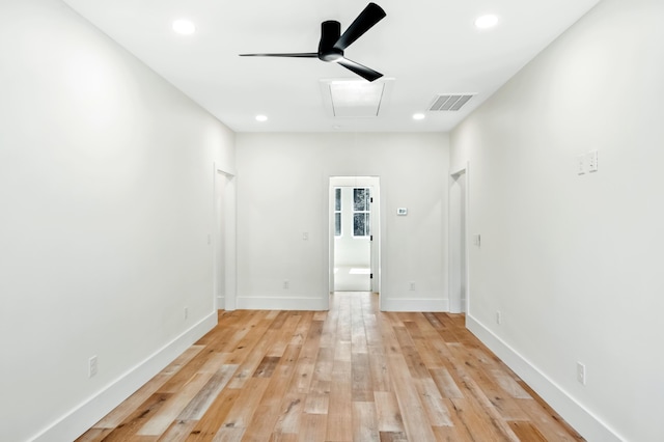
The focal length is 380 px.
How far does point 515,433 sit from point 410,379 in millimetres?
952

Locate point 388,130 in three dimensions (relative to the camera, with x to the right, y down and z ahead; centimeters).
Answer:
(81, -129, 545)

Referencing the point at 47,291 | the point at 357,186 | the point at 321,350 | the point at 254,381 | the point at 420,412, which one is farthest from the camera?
the point at 357,186

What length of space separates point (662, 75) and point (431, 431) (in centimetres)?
227

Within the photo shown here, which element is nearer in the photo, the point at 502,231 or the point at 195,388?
the point at 195,388

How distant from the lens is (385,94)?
3.86m

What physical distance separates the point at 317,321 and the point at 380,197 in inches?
77.3

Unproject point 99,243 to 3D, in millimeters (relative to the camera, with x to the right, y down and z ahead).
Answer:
(-1553, 149, 2547)

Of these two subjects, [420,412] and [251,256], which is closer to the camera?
[420,412]

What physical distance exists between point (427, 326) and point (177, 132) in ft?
12.0

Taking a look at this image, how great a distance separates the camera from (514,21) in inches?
95.7

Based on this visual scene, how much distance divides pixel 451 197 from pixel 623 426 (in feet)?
12.3

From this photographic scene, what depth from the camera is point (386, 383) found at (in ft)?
10.2

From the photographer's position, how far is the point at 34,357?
2.03 meters

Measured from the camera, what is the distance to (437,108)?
14.2ft

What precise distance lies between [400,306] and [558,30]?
13.0 ft

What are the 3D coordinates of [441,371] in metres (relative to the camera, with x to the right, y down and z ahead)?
(0.96, 1.32, 3.34)

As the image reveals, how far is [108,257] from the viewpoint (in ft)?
8.67

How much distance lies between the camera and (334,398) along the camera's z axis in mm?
2828

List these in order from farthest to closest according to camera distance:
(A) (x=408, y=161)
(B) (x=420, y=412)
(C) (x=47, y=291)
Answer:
(A) (x=408, y=161)
(B) (x=420, y=412)
(C) (x=47, y=291)

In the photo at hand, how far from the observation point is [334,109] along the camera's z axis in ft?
14.3

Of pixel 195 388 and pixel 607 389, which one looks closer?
pixel 607 389

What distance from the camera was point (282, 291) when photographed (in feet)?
18.6
